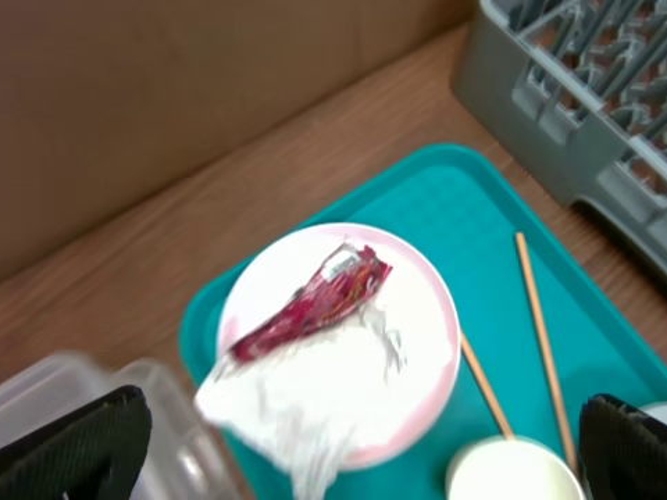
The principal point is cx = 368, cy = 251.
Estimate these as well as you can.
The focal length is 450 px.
Question: The red shiny wrapper's position minus the fingertip position, in camera axes x forward, y left, z up, units of centimeters: what is it?
Answer: [25.5, 1.6, 0.8]

